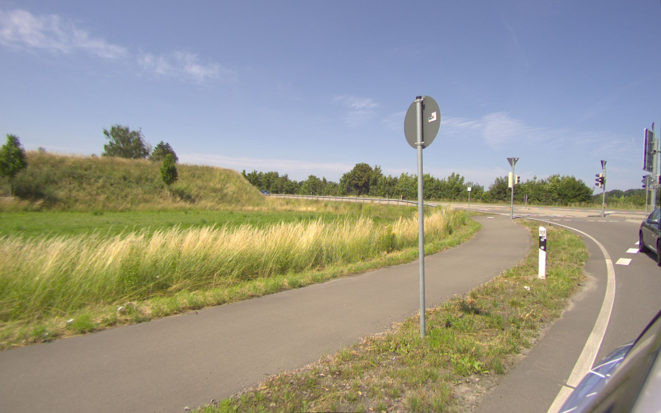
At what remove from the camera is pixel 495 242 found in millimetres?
14077

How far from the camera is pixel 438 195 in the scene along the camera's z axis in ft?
227

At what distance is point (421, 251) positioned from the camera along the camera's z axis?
11.0 metres

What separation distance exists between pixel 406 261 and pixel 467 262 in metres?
1.69

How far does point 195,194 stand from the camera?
4898 centimetres

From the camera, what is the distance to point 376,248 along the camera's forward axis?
445 inches

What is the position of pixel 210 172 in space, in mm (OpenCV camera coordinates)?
(-19636, -4864, 58267)

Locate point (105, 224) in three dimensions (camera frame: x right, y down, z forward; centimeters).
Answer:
(-1410, 136, 2187)

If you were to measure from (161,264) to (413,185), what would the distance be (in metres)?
72.0

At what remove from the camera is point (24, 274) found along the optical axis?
5267 mm

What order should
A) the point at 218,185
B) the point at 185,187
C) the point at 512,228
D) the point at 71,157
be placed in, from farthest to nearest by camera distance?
the point at 218,185 → the point at 185,187 → the point at 71,157 → the point at 512,228

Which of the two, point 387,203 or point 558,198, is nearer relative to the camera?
point 387,203

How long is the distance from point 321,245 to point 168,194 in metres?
41.2

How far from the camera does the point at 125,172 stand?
146 feet

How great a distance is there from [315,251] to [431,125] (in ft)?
20.3

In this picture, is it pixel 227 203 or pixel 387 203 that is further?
pixel 227 203

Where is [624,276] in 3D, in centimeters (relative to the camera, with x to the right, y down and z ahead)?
(618, 148, 707)

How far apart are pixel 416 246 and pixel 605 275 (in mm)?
5949

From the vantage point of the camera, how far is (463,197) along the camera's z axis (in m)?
65.8

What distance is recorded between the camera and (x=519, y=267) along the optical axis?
27.8 ft

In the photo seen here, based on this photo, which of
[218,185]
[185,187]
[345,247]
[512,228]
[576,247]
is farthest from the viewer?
[218,185]

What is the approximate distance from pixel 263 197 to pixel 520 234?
52.9 meters

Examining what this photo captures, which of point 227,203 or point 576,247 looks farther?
point 227,203
